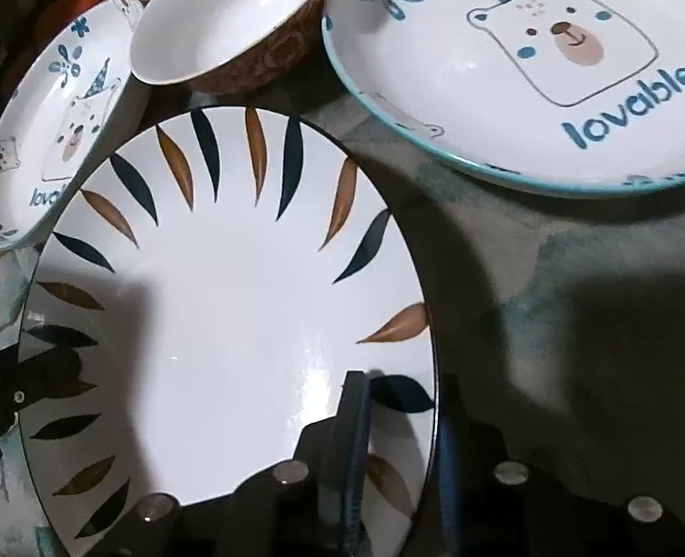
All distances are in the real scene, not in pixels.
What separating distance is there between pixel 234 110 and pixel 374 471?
127 millimetres

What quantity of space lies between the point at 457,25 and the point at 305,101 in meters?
0.077

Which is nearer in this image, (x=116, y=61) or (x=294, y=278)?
(x=294, y=278)

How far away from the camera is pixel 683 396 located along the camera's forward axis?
4.40 inches

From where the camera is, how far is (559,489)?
2.60 inches

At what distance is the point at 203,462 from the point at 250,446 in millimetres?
23

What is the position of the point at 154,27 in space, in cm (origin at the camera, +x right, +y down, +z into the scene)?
(-10.2, -12.9, 18.8)

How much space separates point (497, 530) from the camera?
0.065m

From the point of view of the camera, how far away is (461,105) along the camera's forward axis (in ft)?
0.510

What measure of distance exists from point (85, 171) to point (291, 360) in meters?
0.146

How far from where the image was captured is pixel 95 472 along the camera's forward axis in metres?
0.159

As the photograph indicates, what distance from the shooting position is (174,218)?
176 millimetres

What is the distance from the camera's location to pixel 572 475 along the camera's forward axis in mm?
120

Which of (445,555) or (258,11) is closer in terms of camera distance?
(445,555)

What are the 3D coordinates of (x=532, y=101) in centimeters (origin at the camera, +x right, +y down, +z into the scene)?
(7.0, -6.8, 14.6)

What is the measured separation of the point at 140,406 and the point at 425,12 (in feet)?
0.701

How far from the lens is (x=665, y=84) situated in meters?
0.127

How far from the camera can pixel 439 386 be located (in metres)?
0.104

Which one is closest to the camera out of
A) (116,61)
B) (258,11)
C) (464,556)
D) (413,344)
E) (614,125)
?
(464,556)

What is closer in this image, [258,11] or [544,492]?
[544,492]

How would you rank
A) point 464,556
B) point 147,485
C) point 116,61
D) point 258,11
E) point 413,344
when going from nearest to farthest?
point 464,556
point 413,344
point 147,485
point 258,11
point 116,61

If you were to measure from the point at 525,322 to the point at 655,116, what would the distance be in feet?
0.314

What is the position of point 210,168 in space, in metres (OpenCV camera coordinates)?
(-0.053, -0.043, 0.164)
